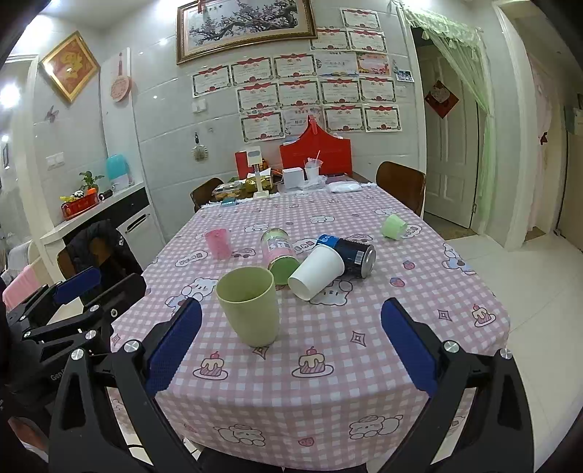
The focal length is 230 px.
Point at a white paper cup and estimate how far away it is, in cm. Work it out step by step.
Position in the image: (323, 266)
Opposite edges: (298, 296), (336, 251)
Size in pixels = √((336 − 298)² + (296 − 251)²) = 59 px
Actual size ≈ 10.4 cm
Depth = focal length × actual size ÷ size in pixels = 230 × 10.4 ÷ 59 = 40.5 cm
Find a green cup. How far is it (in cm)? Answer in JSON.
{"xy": [246, 291], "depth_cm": 32.9}
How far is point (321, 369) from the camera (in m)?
0.260
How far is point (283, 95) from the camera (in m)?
1.244
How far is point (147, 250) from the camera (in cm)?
141.9
